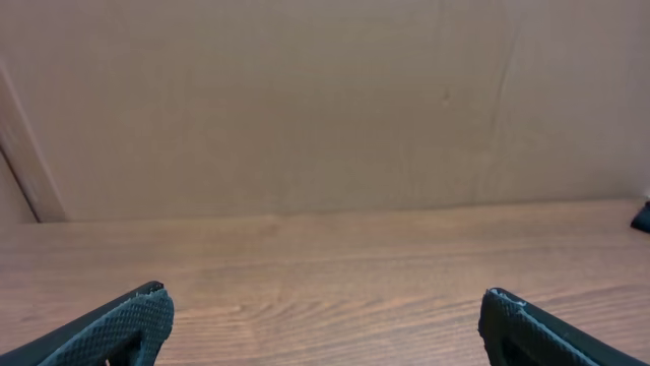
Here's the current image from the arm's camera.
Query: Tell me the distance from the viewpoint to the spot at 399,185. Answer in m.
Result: 0.655
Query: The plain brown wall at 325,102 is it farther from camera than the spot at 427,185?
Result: no
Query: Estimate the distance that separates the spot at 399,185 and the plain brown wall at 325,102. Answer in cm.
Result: 22.3
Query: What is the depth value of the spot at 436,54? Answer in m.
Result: 0.543
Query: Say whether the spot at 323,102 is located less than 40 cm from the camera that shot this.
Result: no
